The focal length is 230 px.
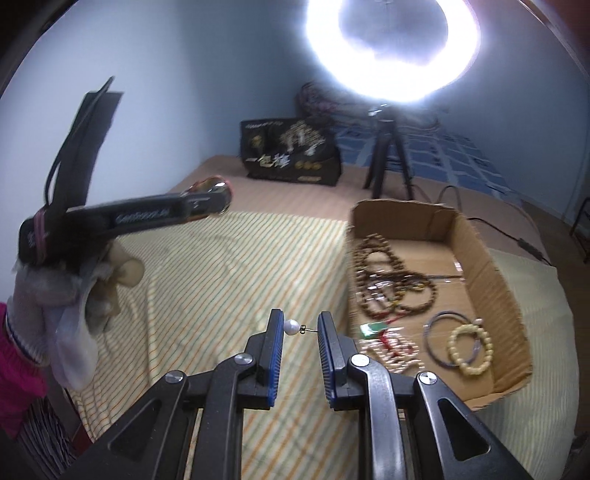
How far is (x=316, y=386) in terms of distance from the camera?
0.188 metres

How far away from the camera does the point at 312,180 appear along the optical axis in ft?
1.575

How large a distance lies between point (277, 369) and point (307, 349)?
0.506 ft

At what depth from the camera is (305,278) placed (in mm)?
287

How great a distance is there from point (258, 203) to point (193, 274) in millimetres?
204

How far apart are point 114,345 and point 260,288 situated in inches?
9.27

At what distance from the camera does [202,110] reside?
573 millimetres

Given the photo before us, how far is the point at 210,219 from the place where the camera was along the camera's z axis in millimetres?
412

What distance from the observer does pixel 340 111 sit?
954 mm

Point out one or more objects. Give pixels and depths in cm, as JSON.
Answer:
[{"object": "pearl earring", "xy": [291, 326], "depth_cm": 11.5}]

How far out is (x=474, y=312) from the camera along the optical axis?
210 millimetres

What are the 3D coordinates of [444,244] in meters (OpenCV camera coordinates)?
(0.228, -0.019, 0.297)

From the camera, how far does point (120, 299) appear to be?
0.284m

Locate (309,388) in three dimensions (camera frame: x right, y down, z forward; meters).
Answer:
(0.012, 0.123, 0.187)

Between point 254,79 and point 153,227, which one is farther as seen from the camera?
point 254,79

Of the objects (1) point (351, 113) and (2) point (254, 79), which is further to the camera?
(1) point (351, 113)

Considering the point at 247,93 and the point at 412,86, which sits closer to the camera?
the point at 412,86

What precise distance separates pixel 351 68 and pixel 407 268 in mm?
319
